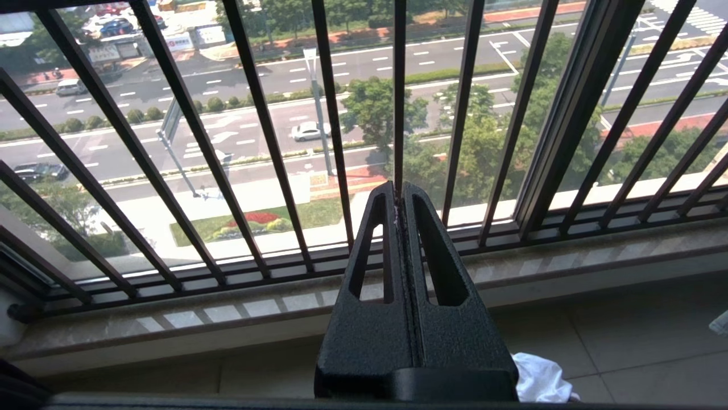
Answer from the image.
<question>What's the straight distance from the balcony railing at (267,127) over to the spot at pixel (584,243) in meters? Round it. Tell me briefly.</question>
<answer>approx 1.04 m</answer>
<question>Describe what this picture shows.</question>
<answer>A black gripper points toward a dark barred railing on a tiled balcony, with a wide road, cars, trees and flower beds far below.</answer>
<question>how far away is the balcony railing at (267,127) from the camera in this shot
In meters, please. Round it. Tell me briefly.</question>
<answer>Maybe 0.76 m.</answer>
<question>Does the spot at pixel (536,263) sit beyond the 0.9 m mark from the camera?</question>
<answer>Yes.</answer>
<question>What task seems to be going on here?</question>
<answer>No clear task; the gripper is empty</answer>
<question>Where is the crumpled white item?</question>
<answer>It is on the tiled floor, next to the right side of the black gripper.</answer>
